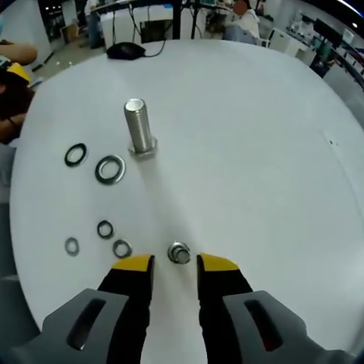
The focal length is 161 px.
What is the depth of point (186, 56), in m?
0.29
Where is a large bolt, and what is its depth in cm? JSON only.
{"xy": [139, 127], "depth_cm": 13.5}
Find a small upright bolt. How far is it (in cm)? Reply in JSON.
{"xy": [179, 252], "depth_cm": 13.8}
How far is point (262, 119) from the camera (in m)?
0.21
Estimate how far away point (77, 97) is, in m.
0.23
